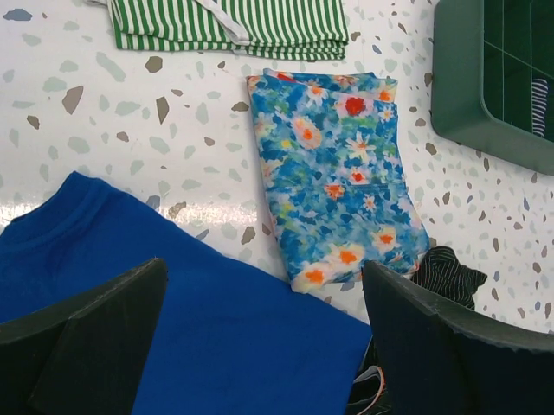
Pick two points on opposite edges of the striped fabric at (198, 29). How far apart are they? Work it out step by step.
True span ≈ 25.1 cm
Edges: (114, 29), (346, 29)
Span in the image = 346 − 114 = 232 px
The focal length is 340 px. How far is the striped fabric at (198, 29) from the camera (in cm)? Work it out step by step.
Distance = focal length × true span ÷ span in the image = 340 × 25.1 ÷ 232 = 36.8 cm
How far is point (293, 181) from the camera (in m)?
0.333
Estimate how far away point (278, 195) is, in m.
0.327
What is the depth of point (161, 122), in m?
0.318
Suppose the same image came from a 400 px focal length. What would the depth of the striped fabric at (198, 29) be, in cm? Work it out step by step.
Distance = focal length × true span ÷ span in the image = 400 × 25.1 ÷ 232 = 43.3 cm
